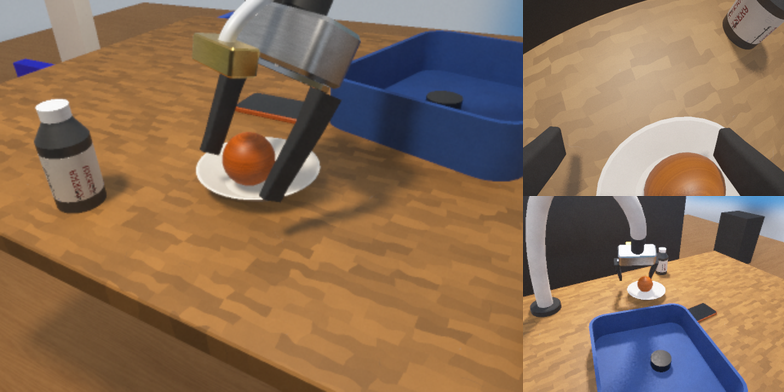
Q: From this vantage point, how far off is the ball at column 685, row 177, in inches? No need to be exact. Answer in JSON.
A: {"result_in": 3}
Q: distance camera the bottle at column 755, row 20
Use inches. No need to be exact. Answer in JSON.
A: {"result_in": 5}
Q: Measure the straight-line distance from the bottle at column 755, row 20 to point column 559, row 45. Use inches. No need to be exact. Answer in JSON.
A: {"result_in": 8}
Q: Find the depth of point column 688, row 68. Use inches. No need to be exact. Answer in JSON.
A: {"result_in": 7}
